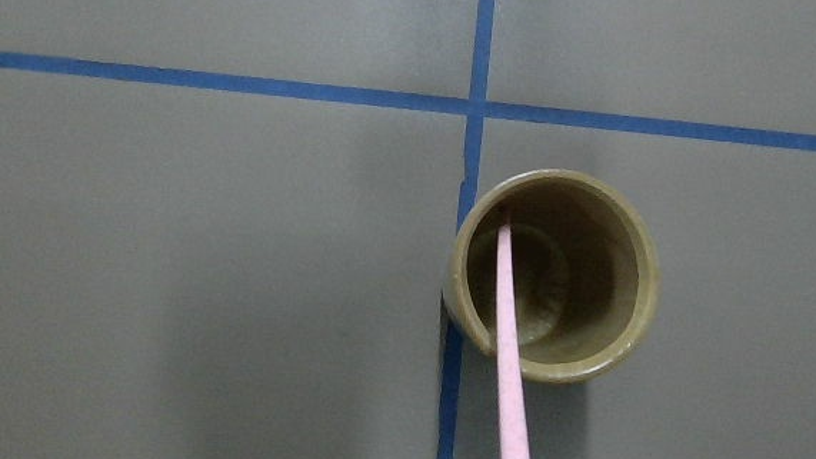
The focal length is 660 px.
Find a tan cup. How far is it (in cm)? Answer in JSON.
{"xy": [576, 295], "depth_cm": 33.6}
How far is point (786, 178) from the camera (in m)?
0.398
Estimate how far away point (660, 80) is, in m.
0.405
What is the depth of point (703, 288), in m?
0.385
